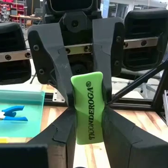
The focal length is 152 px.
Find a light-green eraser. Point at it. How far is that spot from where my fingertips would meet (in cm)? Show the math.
Where the fingertips would meet: pixel (88, 112), depth: about 11.0 cm
Light-green eraser: pixel (88, 107), depth: about 10.2 cm
Ahead = object depth - fingertip depth = 10.2 - 11.0 = -0.8 cm
Right of the fingertips: about -0.1 cm
Down from the fingertips: about -0.5 cm
Distance = sqrt(ahead^2 + right^2 + down^2) = sqrt((-0.8)^2 + (-0.1)^2 + (-0.5)^2) = 0.9 cm
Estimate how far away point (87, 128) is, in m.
0.105
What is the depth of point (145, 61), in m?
0.162
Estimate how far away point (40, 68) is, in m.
0.150
